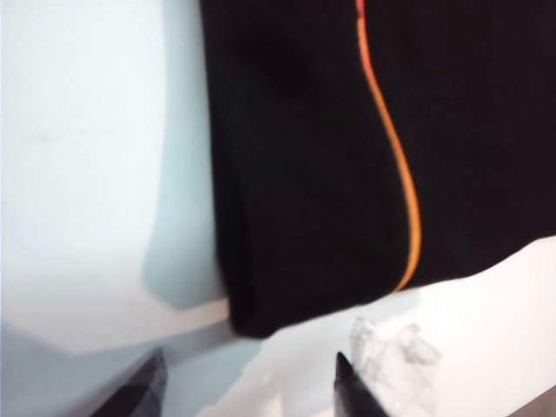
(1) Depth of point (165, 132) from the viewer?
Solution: Around 9.6cm
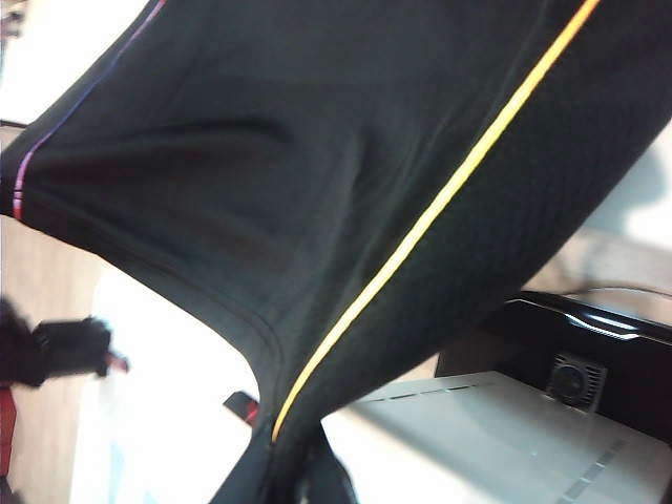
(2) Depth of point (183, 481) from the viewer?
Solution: Around 39.8cm
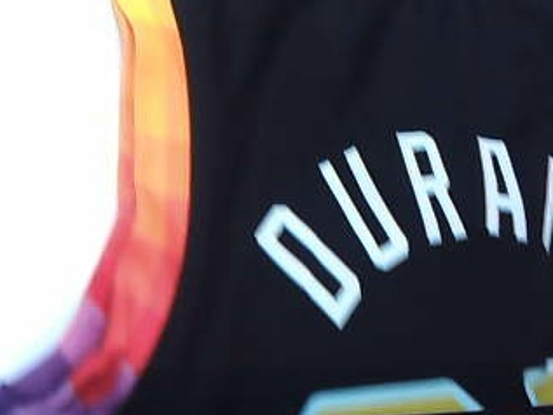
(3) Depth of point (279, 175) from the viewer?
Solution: Around 28.3cm
